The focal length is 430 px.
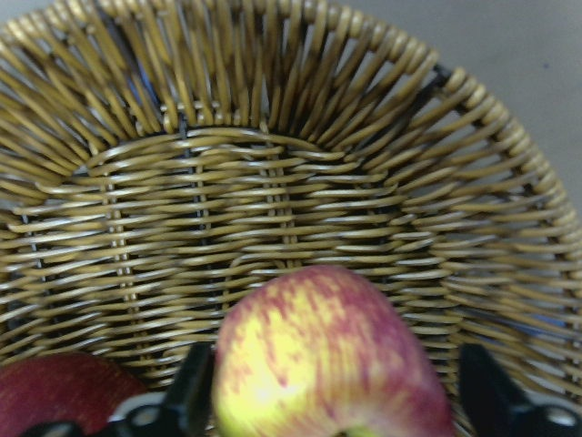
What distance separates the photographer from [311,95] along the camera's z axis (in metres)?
0.14

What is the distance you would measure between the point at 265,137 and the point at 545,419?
11.9cm

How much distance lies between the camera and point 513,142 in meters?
0.12

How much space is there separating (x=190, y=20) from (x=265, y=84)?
0.03m

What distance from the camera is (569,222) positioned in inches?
5.11

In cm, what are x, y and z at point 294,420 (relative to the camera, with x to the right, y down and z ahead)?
(-0.1, 5.0, 10.4)

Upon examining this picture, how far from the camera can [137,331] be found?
17.5 centimetres

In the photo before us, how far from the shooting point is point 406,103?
0.421 ft

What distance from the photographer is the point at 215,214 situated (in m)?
0.17

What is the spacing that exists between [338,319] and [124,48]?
0.321 feet

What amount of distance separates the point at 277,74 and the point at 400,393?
99 mm

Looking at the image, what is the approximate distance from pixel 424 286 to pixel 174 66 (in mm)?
125

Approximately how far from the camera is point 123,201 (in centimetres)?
16.3

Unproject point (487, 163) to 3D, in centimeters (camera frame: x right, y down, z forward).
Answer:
(5.9, -1.7, 13.3)

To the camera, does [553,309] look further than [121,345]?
No

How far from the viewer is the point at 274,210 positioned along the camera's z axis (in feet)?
0.54

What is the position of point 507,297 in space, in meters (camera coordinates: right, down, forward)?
(0.078, 0.030, 0.158)

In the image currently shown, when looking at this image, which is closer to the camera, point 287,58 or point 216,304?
point 287,58

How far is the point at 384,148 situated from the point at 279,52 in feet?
0.17

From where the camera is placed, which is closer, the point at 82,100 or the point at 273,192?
the point at 82,100

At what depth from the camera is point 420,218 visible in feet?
0.54
